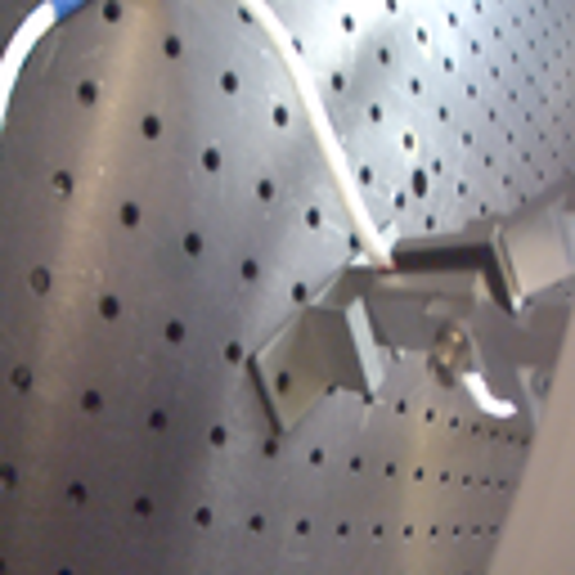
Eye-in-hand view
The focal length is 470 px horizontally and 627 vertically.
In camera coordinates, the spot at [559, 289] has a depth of 34.3cm.
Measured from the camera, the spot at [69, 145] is 14.0cm away.
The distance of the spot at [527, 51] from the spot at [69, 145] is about 31.9cm.
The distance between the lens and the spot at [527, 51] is 31.0cm.
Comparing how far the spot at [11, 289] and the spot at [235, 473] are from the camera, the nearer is the spot at [11, 289].
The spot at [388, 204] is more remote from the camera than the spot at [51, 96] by 8.8cm.
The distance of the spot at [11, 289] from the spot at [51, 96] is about 4.9cm.
